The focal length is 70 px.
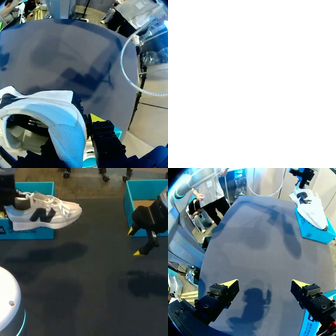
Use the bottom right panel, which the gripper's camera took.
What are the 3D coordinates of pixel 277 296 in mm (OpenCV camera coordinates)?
(113, 220, 296)

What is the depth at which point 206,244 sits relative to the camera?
1.002 metres

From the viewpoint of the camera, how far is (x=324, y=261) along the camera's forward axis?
0.335 m

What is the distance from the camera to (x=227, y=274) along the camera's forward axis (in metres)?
0.361

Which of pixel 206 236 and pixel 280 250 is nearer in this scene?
pixel 280 250

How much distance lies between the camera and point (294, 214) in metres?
0.546

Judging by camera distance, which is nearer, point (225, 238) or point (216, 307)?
point (216, 307)

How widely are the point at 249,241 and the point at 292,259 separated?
27.3 cm

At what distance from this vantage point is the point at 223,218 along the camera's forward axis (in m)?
0.557

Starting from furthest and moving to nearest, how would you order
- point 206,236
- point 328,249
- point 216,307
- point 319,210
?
1. point 206,236
2. point 328,249
3. point 319,210
4. point 216,307

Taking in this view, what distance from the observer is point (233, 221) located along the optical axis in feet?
1.724

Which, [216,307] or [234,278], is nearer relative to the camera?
[216,307]

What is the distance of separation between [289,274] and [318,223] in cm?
28.7

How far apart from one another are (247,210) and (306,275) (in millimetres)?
664

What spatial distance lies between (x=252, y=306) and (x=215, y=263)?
298 mm

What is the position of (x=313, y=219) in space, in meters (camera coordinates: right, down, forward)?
(0.199, -0.116, 0.165)

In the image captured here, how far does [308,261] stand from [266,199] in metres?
0.745

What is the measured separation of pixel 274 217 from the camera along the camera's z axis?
52.2 cm

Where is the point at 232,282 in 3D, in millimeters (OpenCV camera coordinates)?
(-32, 46, 104)

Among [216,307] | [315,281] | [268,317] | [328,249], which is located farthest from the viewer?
[328,249]

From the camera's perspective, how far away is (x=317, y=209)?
0.148m

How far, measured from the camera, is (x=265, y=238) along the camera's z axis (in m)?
0.439

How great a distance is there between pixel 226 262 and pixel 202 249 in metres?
0.589
